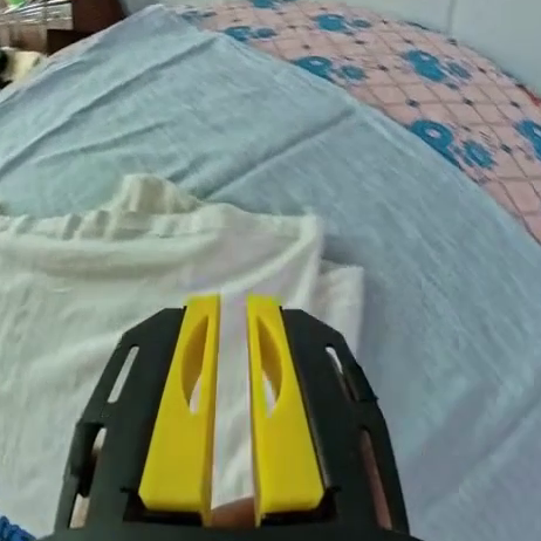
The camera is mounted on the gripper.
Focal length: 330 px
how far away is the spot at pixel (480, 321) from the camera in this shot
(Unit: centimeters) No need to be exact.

23

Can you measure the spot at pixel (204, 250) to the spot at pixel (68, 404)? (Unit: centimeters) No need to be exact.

17

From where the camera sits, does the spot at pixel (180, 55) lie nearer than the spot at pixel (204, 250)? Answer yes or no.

No.

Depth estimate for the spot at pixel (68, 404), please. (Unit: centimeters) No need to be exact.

21

